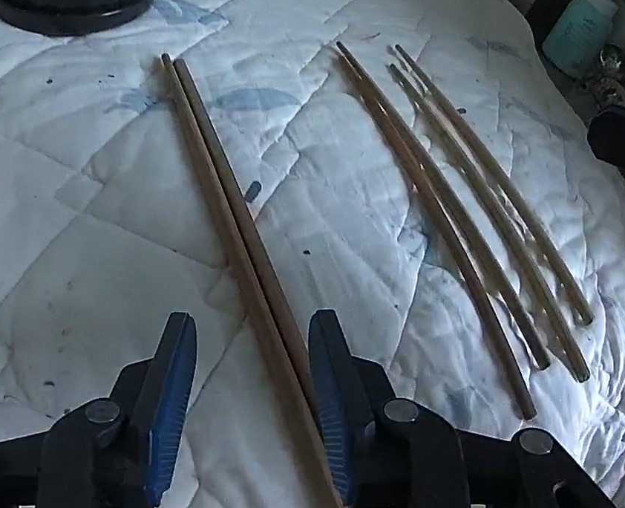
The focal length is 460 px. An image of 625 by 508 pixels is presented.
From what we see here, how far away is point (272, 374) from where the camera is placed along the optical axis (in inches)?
6.43

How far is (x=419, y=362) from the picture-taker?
0.621 ft

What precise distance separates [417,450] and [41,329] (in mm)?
129

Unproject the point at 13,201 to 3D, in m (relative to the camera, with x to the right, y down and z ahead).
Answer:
(-0.120, -0.019, 0.156)

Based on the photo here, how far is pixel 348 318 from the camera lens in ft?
0.616

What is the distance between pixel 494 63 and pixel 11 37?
400 mm

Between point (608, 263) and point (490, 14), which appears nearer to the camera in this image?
point (608, 263)

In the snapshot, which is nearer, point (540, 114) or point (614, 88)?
point (540, 114)

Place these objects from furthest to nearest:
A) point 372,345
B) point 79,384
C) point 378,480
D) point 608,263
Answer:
point 608,263, point 372,345, point 79,384, point 378,480

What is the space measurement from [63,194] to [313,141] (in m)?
0.129

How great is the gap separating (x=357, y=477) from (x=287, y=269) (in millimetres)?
123

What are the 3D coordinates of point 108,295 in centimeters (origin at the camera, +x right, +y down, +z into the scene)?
(-7.4, 1.6, 15.5)

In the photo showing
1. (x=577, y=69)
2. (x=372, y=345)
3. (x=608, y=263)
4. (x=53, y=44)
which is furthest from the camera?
(x=577, y=69)

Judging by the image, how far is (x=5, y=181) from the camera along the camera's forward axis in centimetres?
15.8

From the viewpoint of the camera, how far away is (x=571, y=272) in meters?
0.262

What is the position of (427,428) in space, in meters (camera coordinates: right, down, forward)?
(0.022, 0.032, 0.079)

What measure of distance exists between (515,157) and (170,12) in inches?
10.22

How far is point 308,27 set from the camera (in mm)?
301

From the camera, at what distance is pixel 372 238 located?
215mm

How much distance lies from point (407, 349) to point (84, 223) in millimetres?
143

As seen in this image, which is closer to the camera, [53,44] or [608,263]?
[53,44]

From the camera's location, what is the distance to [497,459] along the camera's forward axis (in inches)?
2.95

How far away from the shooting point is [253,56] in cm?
25.9
